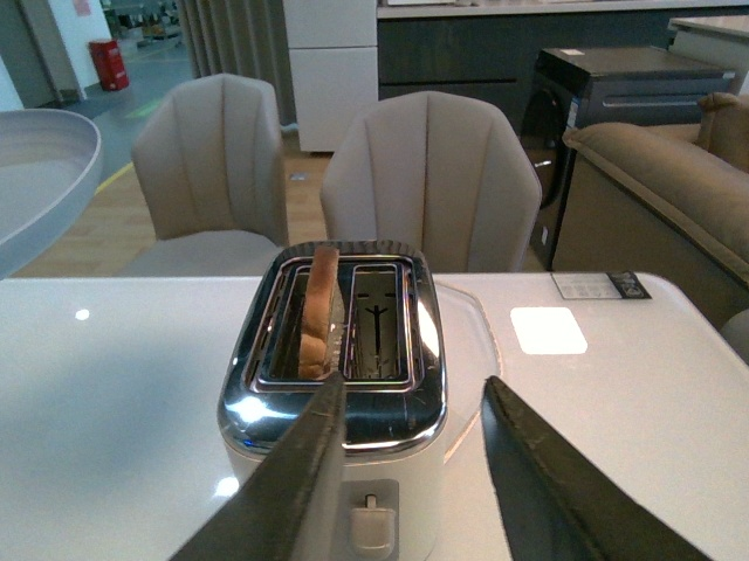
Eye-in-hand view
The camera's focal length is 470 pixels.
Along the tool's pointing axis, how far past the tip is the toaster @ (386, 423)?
4.9 inches.

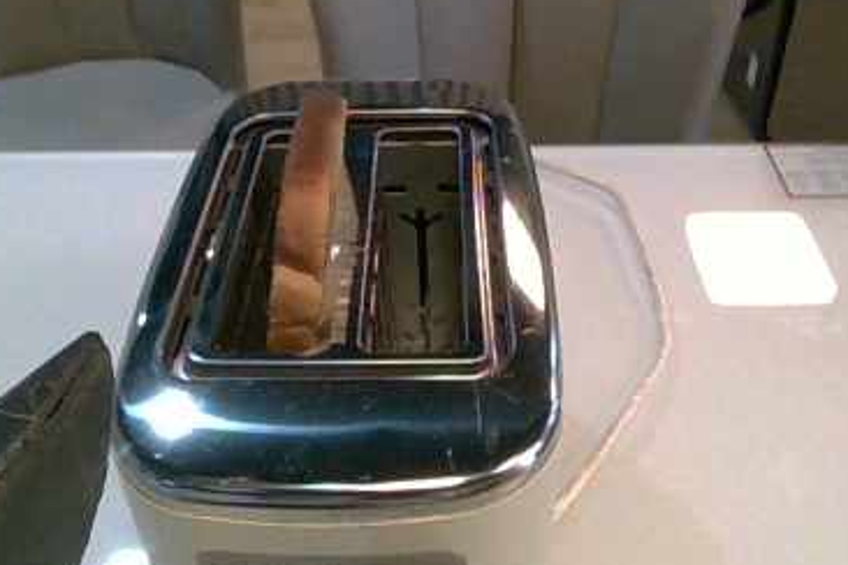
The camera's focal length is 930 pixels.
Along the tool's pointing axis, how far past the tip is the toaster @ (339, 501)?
4.3 inches.

